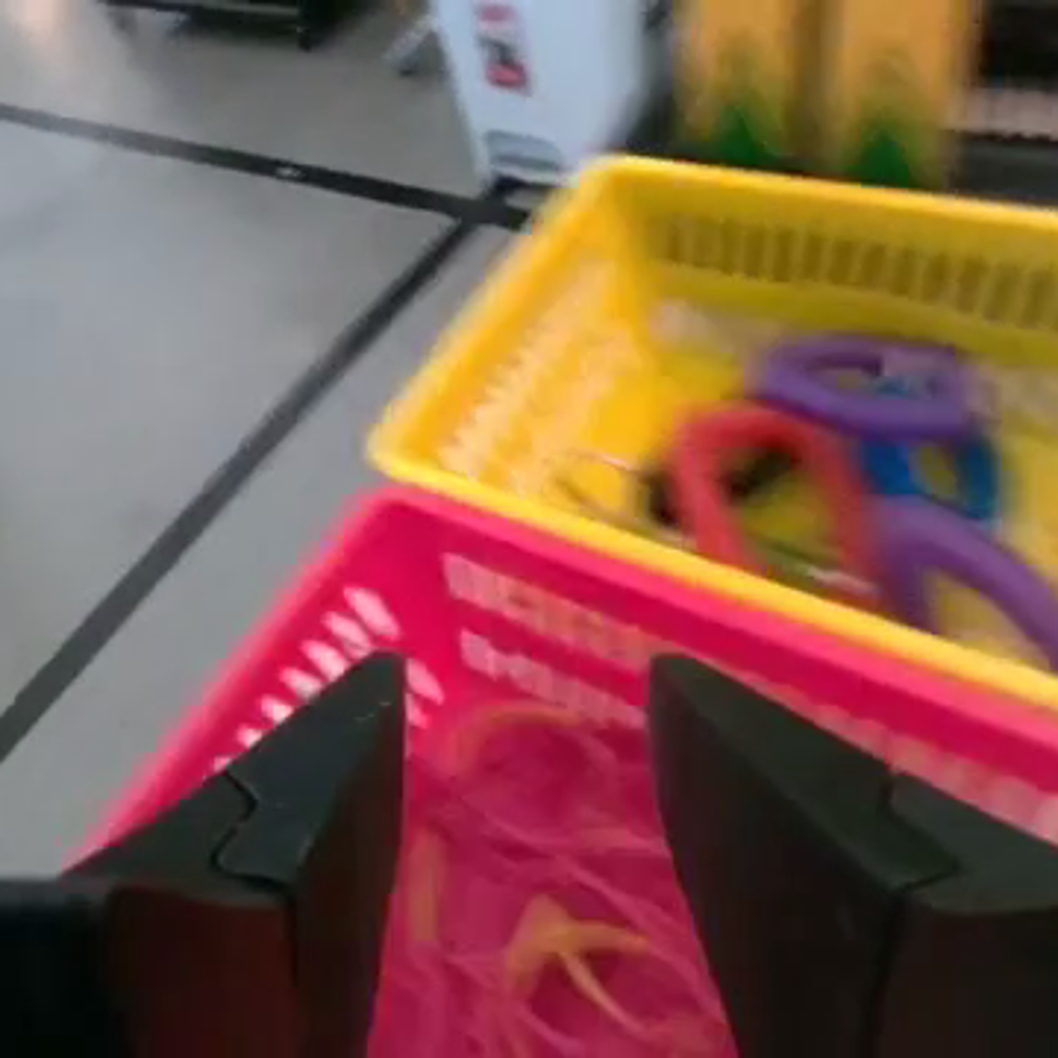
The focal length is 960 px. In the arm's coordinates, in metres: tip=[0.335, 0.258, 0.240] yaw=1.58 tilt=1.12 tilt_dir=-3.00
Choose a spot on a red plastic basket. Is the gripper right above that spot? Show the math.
Red plastic basket: pixel (498, 794)
Going straight down, the gripper lands at: (643, 983)
Error right in the picture ≈ -0.026 m
Error up in the picture ≈ 0.039 m
Picture right, in the arm's axes = (cos(yaw), sin(yaw)) = (cos(1.58), sin(1.58)) = (-0.009, 1.000)
Picture up, in the arm's axes = (-sin(yaw), cos(yaw)) = (-1.000, -0.009)
Move = error right * picture right + error up * picture up = -0.026 * (-0.009, 1.000) + 0.039 * (-1.000, -0.009) = (-0.039, -0.026) m
New position = tip + move = (0.335, 0.258) + (-0.039, -0.026) = (0.296, 0.232) m
Length of the move = sqrt((-0.039)^2 + (-0.026)^2) = 0.047 m
Lined up (within 0.02 m)? 0.047 >= 0.02, so no
